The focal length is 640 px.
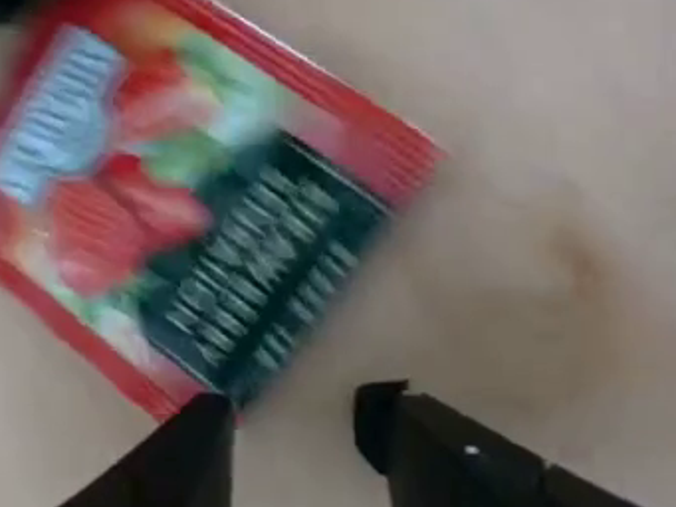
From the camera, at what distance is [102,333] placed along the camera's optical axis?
11.6 cm

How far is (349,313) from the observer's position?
0.367 ft

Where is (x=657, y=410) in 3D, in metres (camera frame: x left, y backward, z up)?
(-0.049, -0.106, -0.025)

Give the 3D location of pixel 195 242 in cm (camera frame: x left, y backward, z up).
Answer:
(2.5, -11.3, 0.2)

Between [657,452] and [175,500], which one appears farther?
[657,452]

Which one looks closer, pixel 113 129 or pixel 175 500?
pixel 175 500

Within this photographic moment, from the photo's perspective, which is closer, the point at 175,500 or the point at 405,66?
the point at 175,500

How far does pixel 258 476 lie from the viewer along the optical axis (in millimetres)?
115

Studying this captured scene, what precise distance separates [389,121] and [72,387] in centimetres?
7.7

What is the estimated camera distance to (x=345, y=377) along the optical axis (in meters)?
0.112

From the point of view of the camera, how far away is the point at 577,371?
0.107 metres

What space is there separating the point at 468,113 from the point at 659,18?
29 mm

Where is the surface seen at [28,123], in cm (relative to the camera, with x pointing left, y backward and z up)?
(5.8, -11.8, 2.5)

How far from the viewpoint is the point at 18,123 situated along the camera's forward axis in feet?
0.388

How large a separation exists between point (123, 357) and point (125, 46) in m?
0.056

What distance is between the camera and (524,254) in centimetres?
10.8

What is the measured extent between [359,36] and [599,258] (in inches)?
2.05

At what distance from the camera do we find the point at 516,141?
108 mm

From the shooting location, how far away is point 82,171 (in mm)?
116

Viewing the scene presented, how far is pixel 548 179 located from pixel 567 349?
0.027m
